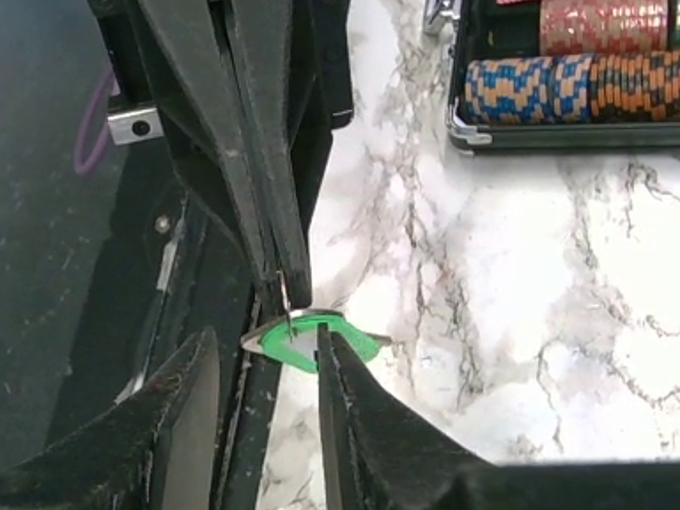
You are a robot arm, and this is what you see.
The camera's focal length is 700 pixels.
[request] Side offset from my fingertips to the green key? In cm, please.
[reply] right: 0.4
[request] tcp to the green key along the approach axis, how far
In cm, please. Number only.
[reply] 0.9
